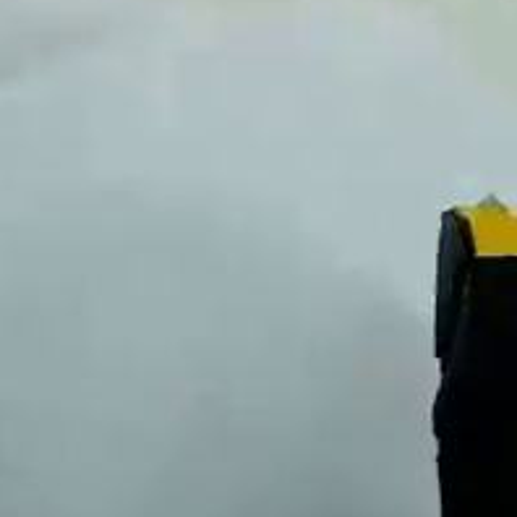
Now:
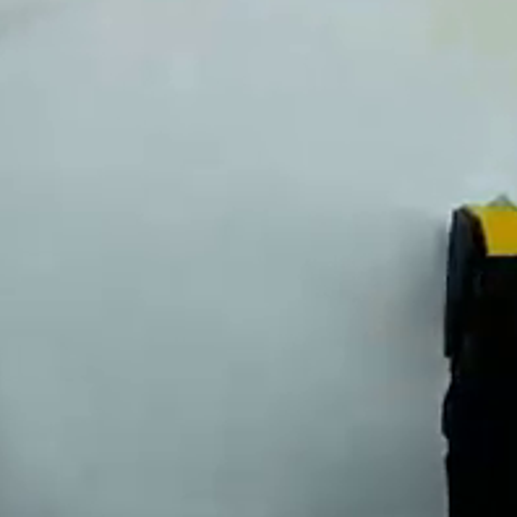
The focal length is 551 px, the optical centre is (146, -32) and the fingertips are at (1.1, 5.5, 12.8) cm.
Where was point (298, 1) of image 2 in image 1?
[310, 27]
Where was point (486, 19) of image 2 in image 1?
[472, 48]
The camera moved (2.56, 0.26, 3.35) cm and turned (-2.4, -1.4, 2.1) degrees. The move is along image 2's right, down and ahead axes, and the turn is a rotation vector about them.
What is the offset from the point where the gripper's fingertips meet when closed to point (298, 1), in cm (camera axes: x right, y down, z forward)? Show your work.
Same point in image 1: (310, 27)
Lens distortion: too large to triangulate
Depth ≈ 23.0 cm
Right of the camera ≈ 6.5 cm
Down from the camera ≈ 1.4 cm
Offset = (right, down, depth) − fingertips = (6.5, 1.4, 23.0) − (1.1, 5.5, 12.8) = (5.4, -4.1, 10.2) cm
Between the fingers? no
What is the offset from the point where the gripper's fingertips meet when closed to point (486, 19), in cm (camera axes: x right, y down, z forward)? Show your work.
Same point in image 1: (472, 48)
Lens distortion: too large to triangulate
Depth ≈ 21.0 cm
Right of the camera ≈ 15.1 cm
Down from the camera ≈ 2.3 cm
Offset = (right, down, depth) − fingertips = (15.1, 2.3, 21.0) − (1.1, 5.5, 12.8) = (14.0, -3.2, 8.2) cm
Between the fingers? no
